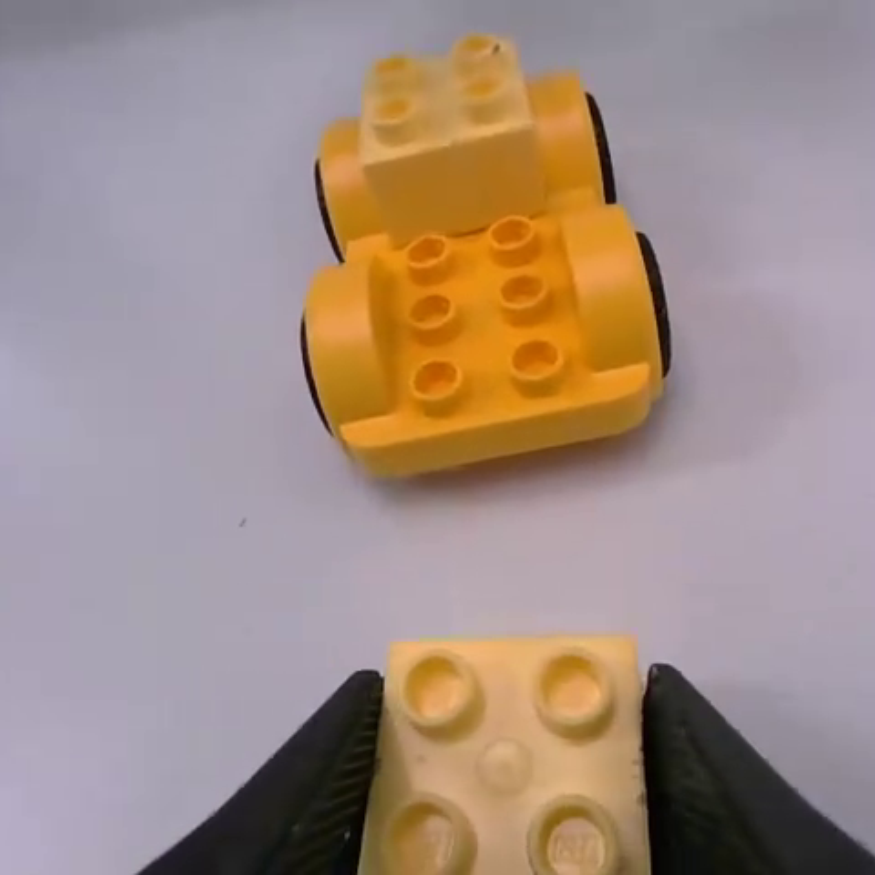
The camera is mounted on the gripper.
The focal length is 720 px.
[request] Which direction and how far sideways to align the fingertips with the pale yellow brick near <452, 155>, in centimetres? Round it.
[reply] My estimate is 1 cm to the left.
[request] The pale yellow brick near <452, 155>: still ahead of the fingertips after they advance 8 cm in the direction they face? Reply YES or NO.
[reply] NO.
